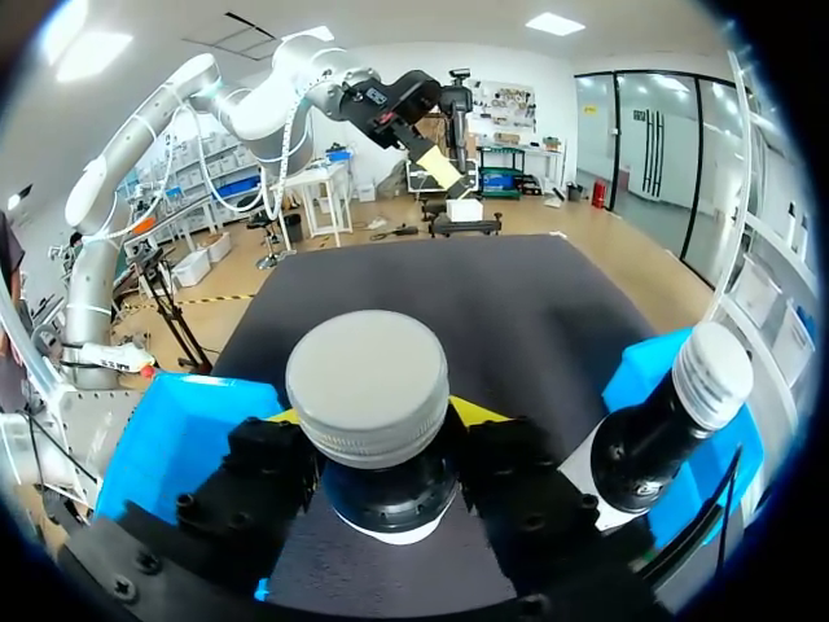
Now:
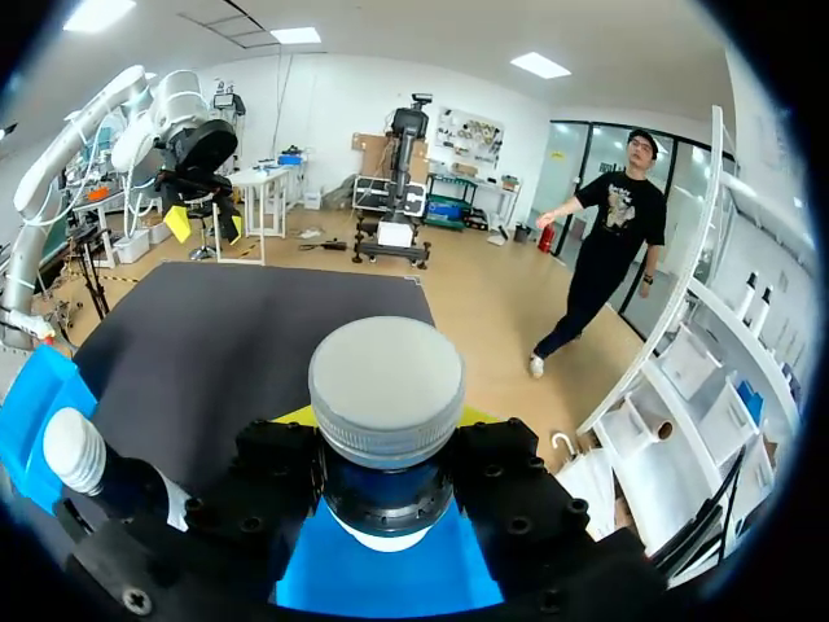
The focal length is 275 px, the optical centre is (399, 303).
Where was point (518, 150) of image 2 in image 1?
[552, 111]
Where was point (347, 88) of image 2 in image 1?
hidden
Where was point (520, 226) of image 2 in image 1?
[571, 185]
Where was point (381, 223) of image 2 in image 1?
[449, 201]
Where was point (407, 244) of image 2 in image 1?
[479, 217]
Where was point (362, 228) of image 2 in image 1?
[427, 210]
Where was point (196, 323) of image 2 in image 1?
[391, 300]
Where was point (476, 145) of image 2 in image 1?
[511, 112]
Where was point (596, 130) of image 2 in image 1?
[620, 78]
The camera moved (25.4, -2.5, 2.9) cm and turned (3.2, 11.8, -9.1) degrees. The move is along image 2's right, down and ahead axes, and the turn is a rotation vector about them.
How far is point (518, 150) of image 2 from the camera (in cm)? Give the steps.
In image 1: (552, 111)
Lens distortion: too large to triangulate
Depth by eye: about 373.6 cm
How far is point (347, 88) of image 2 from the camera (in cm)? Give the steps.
In image 1: hidden, so can't triangulate
Depth by eye: about 300.1 cm
